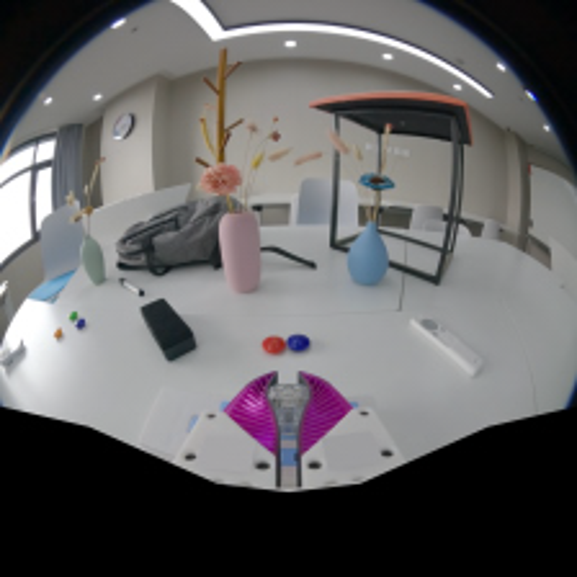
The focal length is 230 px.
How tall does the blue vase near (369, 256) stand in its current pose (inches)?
4 inches
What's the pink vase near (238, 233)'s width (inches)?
3 inches
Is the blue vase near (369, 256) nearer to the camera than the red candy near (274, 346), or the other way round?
The red candy
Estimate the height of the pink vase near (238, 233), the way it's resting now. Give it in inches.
6 inches
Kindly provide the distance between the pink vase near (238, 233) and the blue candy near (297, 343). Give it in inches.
9 inches
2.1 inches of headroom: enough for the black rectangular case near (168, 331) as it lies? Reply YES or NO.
YES
